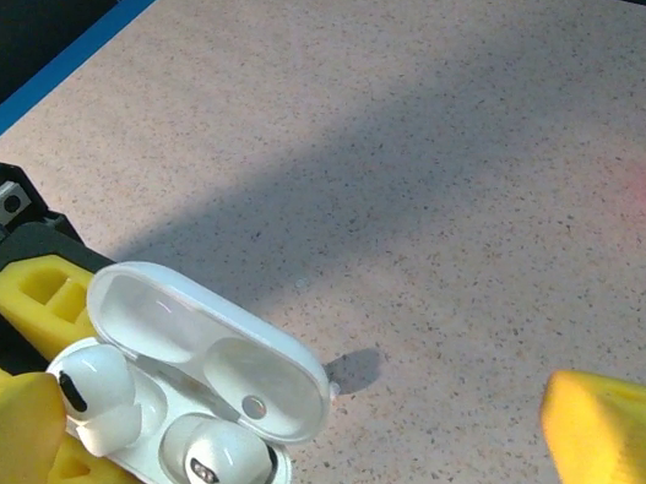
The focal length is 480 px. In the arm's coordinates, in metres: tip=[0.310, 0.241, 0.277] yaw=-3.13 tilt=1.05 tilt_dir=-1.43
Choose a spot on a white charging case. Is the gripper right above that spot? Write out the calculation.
White charging case: at (201, 429)
Going straight down, the gripper lands at: (306, 402)
Error right in the picture ≈ -0.021 m
Error up in the picture ≈ -0.005 m
Picture right, in the arm's axes = (cos(yaw), sin(yaw)) = (cos(-3.13), sin(-3.13)) = (-1.000, -0.012)
Picture up, in the arm's axes = (-sin(yaw), cos(yaw)) = (0.012, -1.000)
Move = error right × picture right + error up × picture up = -0.021 × (-1.000, -0.012) + (-0.005) × (0.012, -1.000) = (0.021, 0.005) m
Target = tip + move = (0.310, 0.241) + (0.021, 0.005) = (0.331, 0.246) m
Length of the move = √(0.021² + 0.005²) = 0.022 m
Lined up (within 0.02 m)? 0.022 ≥ 0.02, so no
